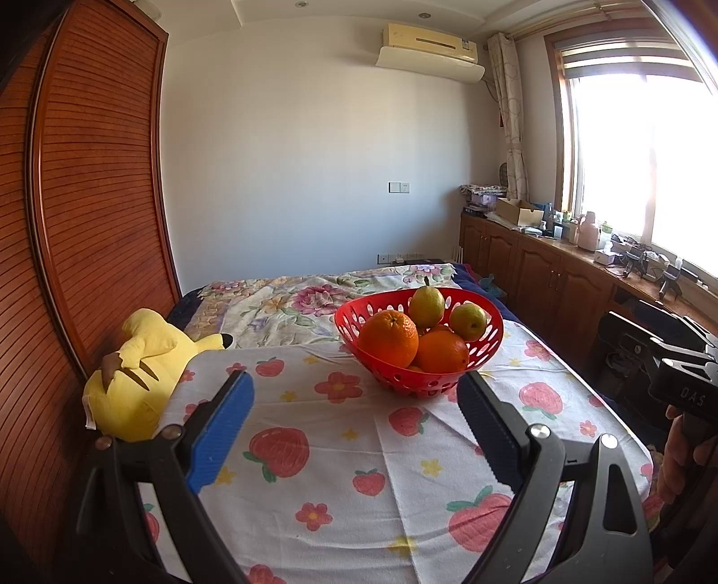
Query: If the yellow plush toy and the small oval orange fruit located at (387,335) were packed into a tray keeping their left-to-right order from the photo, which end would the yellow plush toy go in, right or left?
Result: left
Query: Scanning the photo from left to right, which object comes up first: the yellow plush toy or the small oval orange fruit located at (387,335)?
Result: the yellow plush toy
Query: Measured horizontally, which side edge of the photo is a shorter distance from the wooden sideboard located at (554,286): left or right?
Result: right
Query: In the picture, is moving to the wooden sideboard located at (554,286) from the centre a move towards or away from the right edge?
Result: towards
